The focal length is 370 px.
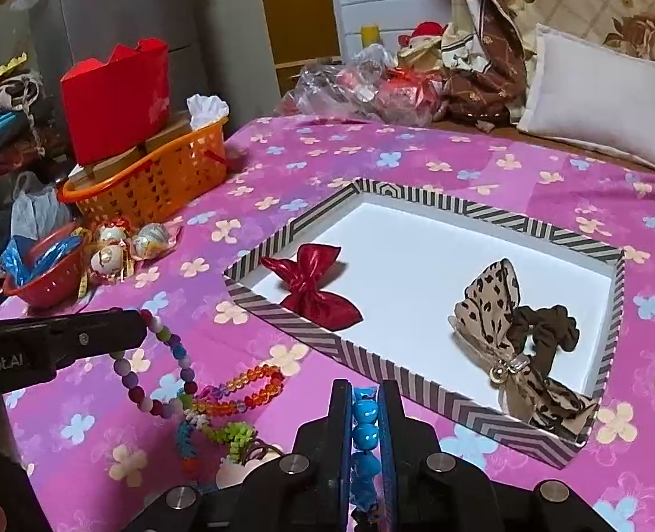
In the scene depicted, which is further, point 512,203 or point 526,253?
point 512,203

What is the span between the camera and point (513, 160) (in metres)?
0.544

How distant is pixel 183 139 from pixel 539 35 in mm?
961

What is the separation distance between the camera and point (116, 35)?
3.176 feet

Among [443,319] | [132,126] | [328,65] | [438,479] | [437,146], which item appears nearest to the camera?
[438,479]

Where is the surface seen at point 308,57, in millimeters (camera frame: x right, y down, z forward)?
(-90, -834, 1299)

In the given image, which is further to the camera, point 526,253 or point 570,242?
point 526,253

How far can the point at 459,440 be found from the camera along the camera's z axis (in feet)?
0.688

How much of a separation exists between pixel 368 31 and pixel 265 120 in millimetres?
551

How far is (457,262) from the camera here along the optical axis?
13.93 inches

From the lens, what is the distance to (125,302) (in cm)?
40.9

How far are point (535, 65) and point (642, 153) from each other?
1.254 feet

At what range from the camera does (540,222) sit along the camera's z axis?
328 millimetres

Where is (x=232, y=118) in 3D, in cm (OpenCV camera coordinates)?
(-49.1, -75.4, 172.3)

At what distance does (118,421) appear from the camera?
0.265 metres

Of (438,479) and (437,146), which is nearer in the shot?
(438,479)

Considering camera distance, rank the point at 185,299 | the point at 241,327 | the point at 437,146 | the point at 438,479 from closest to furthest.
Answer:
the point at 438,479
the point at 241,327
the point at 185,299
the point at 437,146

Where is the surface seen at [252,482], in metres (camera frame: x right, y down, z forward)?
(-0.017, 0.045, 0.066)

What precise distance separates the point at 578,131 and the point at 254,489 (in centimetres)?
94.5

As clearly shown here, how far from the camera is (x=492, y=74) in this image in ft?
2.598

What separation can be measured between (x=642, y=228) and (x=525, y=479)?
39.6 cm

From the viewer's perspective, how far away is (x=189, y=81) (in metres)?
1.259

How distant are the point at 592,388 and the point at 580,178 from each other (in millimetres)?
409
